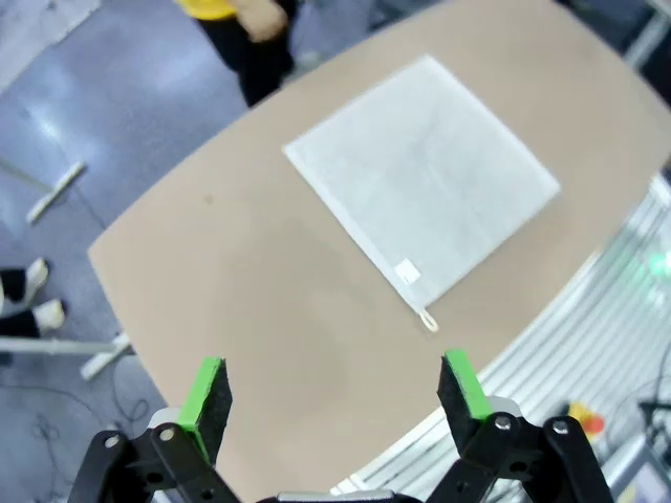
Relative to the camera, the surface at (263, 252) sits at a depth of 0.6 metres.
Comparing the surface at (20, 150) and the surface at (406, 240), the smaller distance from the camera belongs to the surface at (406, 240).
Between the surface at (86, 153) and the surface at (336, 291), the distance is 1.9 metres.
Of the two, the surface at (111, 390) and the surface at (198, 128), the farther is the surface at (198, 128).
The surface at (20, 150) lies at a distance from the surface at (263, 252) of about 2.4 metres.
Looking through the camera, the surface at (336, 291) is about 0.6 metres away.
distance from the surface at (111, 390) to the surface at (198, 128) is roughly 1.3 metres
